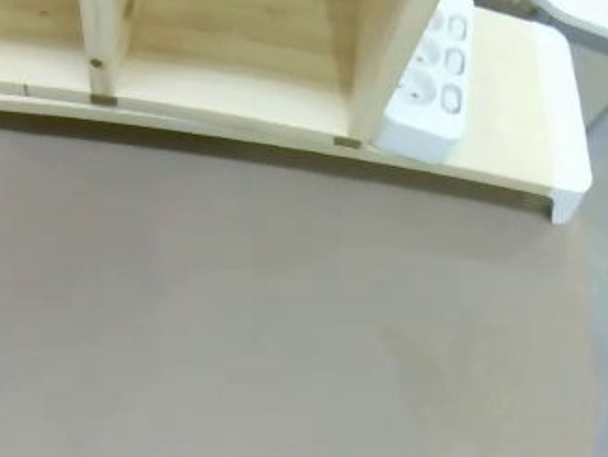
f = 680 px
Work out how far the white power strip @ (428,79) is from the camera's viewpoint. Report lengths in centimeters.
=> 52.3 cm
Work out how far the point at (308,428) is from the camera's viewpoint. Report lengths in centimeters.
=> 47.7 cm
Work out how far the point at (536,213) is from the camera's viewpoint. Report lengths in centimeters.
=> 60.0 cm
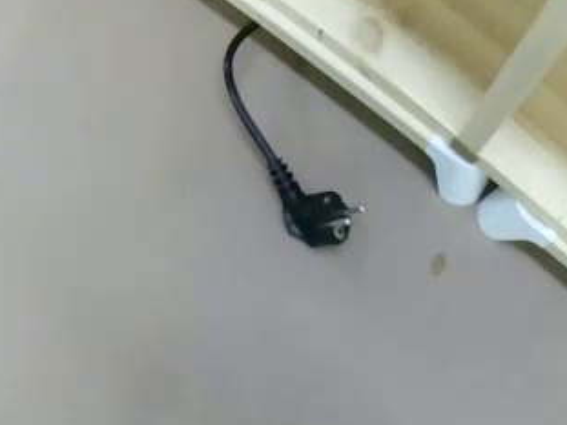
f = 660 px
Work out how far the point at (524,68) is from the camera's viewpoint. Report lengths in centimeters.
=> 30.5 cm
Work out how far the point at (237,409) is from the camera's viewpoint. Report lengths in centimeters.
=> 42.2 cm
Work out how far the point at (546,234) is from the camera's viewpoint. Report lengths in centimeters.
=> 40.2 cm
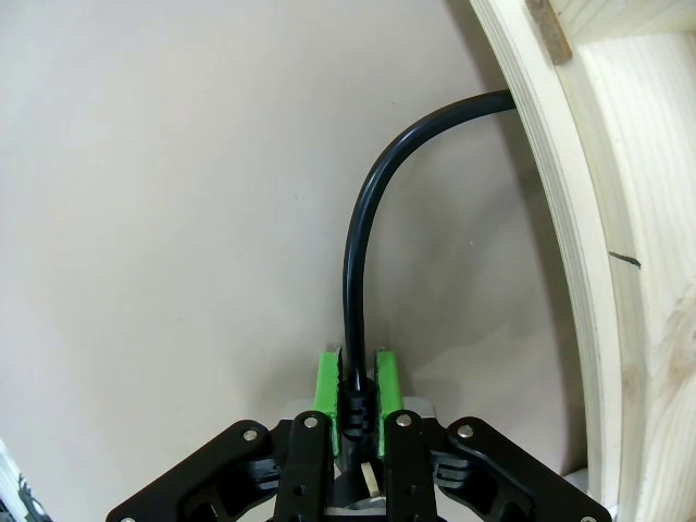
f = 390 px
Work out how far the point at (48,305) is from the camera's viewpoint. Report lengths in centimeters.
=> 18.1 cm
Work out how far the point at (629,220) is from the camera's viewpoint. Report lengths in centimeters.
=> 7.8 cm
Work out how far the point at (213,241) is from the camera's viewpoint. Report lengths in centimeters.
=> 16.1 cm
